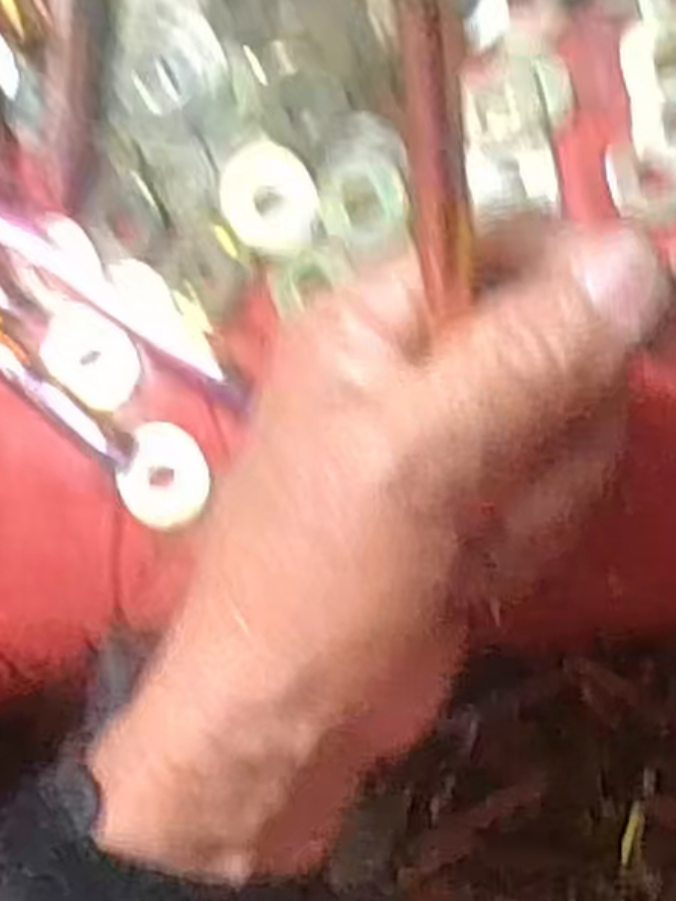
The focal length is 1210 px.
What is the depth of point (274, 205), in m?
0.283
